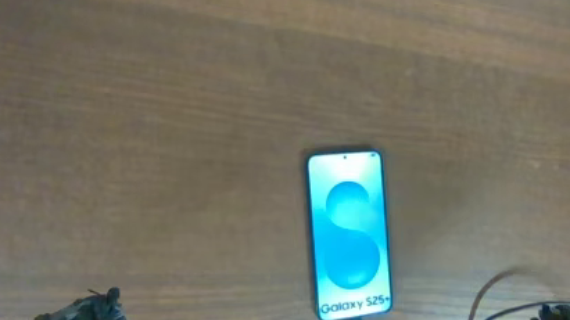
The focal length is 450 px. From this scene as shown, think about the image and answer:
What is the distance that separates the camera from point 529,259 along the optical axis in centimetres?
46.9

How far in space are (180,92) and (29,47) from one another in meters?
0.122

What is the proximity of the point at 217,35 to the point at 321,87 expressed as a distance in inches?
4.21

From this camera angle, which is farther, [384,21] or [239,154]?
[384,21]

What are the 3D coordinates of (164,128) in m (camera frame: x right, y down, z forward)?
(-0.104, -0.028, 0.409)

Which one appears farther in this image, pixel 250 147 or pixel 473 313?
pixel 473 313

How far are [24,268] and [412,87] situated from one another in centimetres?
38.2

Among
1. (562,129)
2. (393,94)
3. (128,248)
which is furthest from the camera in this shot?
(562,129)

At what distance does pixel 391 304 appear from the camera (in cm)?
43.2

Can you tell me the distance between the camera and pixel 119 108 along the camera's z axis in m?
0.403

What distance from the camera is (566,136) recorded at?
0.486 metres

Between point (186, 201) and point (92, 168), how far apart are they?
8.1cm

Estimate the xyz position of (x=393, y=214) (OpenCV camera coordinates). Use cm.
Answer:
(10.9, 5.4, 44.2)

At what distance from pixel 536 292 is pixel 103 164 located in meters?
0.460

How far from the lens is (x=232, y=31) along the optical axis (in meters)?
0.423

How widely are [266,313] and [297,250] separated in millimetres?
64

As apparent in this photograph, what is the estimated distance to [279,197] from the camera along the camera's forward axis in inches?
16.68

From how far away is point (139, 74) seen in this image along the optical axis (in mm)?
408

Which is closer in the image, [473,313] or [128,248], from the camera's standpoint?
[128,248]

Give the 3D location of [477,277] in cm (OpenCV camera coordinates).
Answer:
(20.5, 12.6, 45.6)

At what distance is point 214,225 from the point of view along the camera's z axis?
0.412 metres

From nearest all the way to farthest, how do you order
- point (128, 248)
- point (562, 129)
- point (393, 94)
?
point (128, 248) → point (393, 94) → point (562, 129)

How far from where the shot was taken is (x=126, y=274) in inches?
15.64
